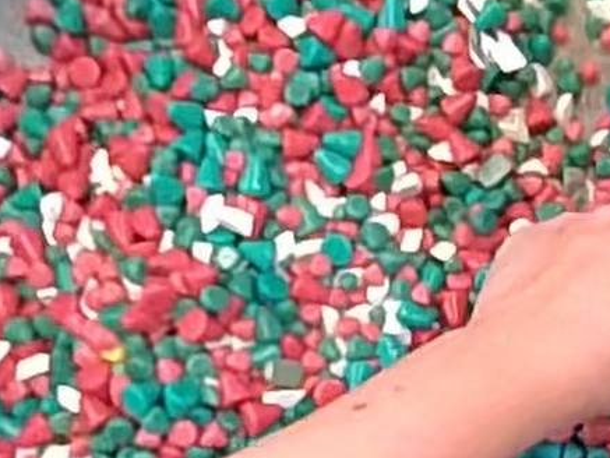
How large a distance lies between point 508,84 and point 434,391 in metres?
0.201

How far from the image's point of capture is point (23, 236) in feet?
1.636

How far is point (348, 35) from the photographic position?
48.8 centimetres

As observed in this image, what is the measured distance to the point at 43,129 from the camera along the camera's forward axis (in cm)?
52.9

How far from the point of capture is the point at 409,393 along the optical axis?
0.341 meters

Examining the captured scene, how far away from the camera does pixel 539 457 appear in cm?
43.4

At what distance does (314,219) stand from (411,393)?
148mm

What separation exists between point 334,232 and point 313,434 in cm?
15.5

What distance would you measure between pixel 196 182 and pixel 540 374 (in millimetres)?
191

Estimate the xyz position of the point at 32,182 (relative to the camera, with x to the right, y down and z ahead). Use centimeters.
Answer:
(-11.8, -1.9, 51.5)

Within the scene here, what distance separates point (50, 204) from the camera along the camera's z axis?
0.503 metres

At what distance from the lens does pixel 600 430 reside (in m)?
0.426

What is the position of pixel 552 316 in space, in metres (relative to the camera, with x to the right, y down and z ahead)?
(0.086, 0.030, 0.360)

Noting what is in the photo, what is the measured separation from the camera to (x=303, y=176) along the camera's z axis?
480mm

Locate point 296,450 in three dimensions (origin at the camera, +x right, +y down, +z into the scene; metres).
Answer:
(-0.003, 0.069, 0.329)

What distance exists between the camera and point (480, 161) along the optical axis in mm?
491
